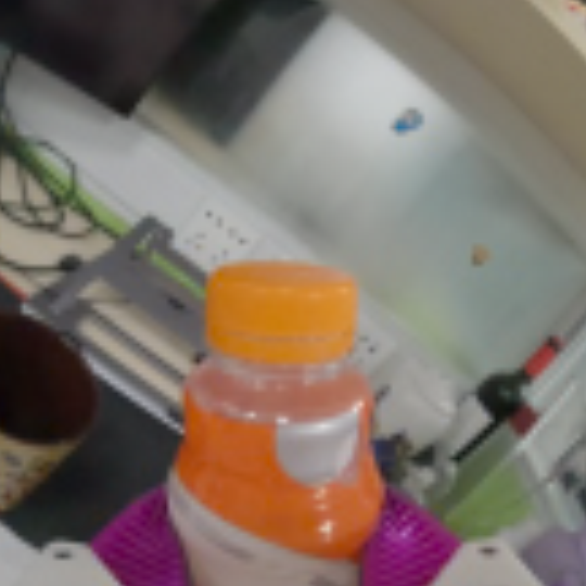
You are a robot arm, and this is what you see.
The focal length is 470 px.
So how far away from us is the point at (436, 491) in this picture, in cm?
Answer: approx. 51.8 centimeters
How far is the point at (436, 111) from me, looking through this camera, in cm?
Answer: approx. 54.6 centimeters
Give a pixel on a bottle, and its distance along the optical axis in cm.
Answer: (274, 550), 9.4 centimeters
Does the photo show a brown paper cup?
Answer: yes
